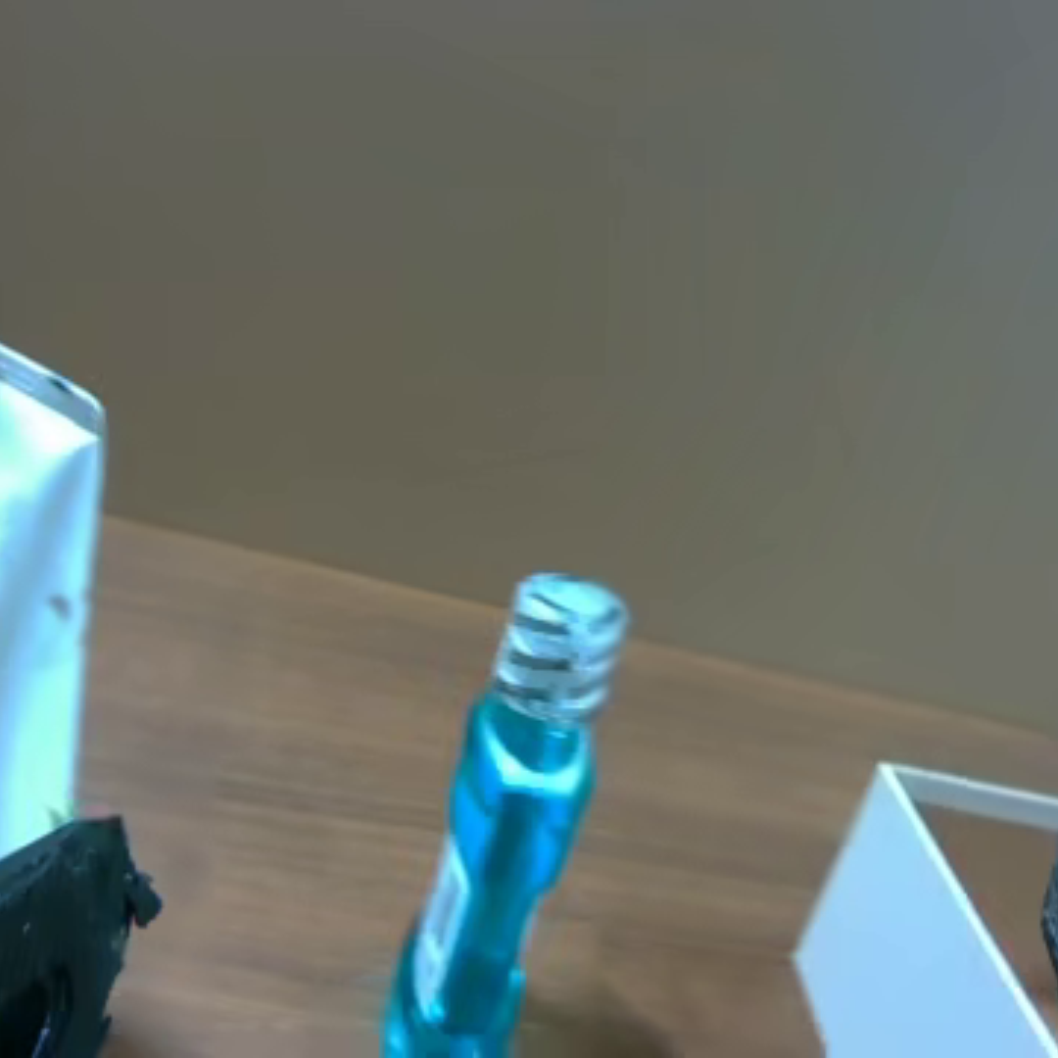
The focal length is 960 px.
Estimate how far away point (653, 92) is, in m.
0.535
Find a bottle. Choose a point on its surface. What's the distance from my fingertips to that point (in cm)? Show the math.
Where the fingertips would meet: pixel (582, 868), depth ≈ 9.5 cm
Bottle: pixel (527, 747), depth ≈ 26.1 cm
Ahead = object depth − fingertip depth = 26.1 − 9.5 = 16.6 cm
Right of the fingertips ≈ -1.7 cm
Down from the fingertips ≈ 2.5 cm
Distance = √(ahead² + right² + down²) = √(16.6² + (-1.7)² + 2.5²) = 16.9 cm
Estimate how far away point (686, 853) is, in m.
0.461
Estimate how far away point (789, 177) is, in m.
0.554
